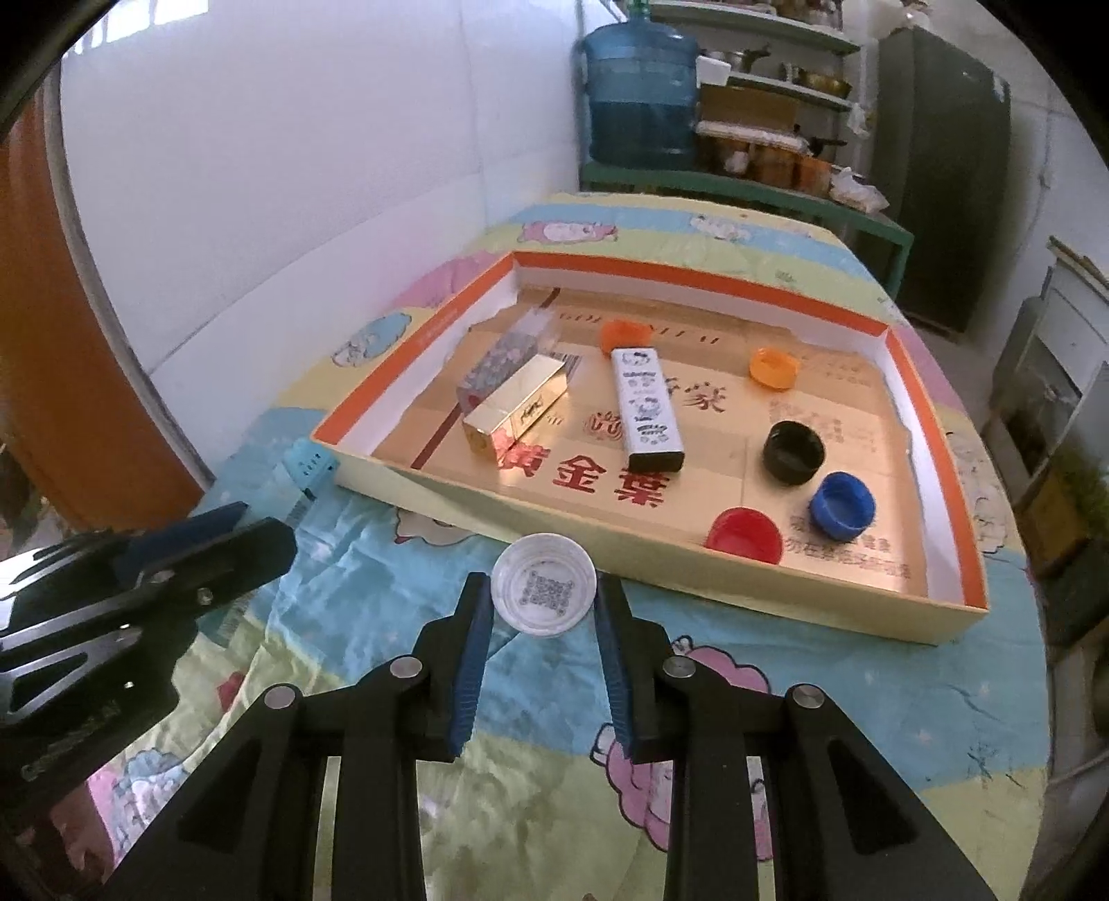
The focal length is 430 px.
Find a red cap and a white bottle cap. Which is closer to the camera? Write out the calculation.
Red cap: pixel (741, 530), depth ≈ 15.2 cm
White bottle cap: pixel (545, 576), depth ≈ 12.0 cm
Comparison: 12.0 < 15.2
Closer to the camera: white bottle cap
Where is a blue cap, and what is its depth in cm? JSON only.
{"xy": [841, 504], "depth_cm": 15.7}
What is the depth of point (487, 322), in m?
0.284
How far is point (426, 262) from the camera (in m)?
0.392
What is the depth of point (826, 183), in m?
0.668
